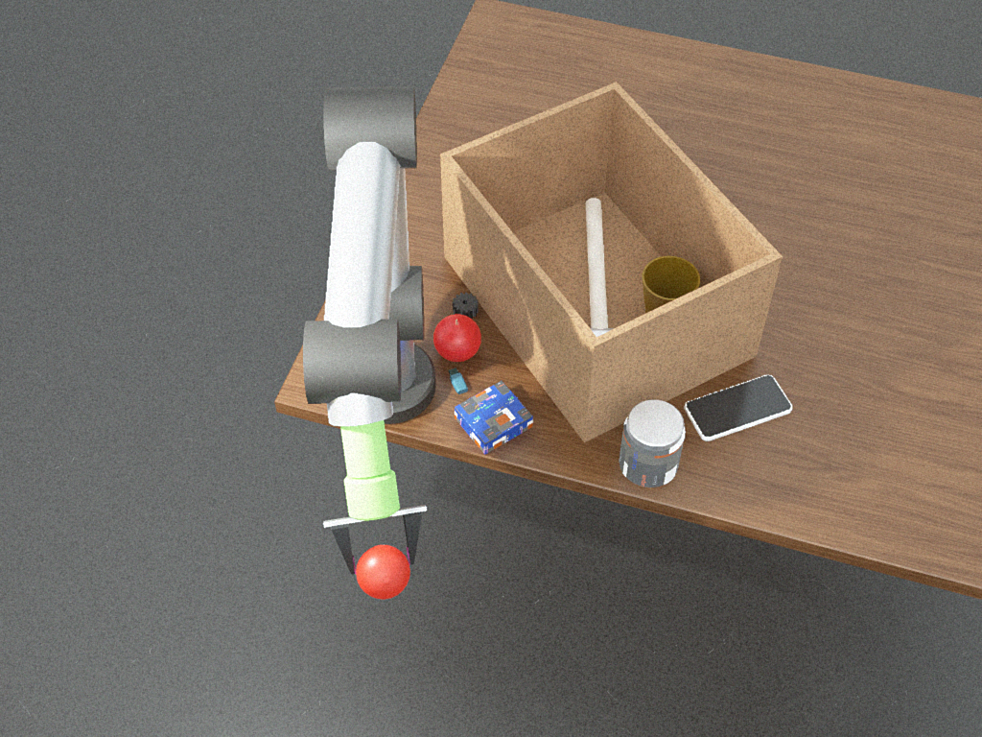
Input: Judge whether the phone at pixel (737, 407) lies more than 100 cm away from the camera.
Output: yes
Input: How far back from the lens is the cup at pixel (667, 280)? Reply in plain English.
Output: Along the camera's viewing axis, the cup at pixel (667, 280) is 203 cm out.
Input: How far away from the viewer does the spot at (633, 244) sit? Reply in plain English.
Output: The spot at (633, 244) is at a depth of 212 cm.
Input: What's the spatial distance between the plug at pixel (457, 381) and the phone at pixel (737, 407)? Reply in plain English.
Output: The distance of the plug at pixel (457, 381) from the phone at pixel (737, 407) is about 40 cm.
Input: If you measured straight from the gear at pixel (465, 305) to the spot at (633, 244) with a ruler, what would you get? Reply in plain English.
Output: Straight-line distance, the gear at pixel (465, 305) to the spot at (633, 244): 29 cm.
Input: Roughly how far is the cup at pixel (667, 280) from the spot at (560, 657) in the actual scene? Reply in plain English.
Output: The actual distance between the cup at pixel (667, 280) and the spot at (560, 657) is close to 75 cm.
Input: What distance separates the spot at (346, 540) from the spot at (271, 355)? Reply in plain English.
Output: Measured point to point, the spot at (346, 540) and the spot at (271, 355) are 121 cm apart.
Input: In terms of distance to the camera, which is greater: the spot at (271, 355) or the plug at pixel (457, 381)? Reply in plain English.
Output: Looking at the spot at (271, 355) and the plug at pixel (457, 381), the one further back is the spot at (271, 355).
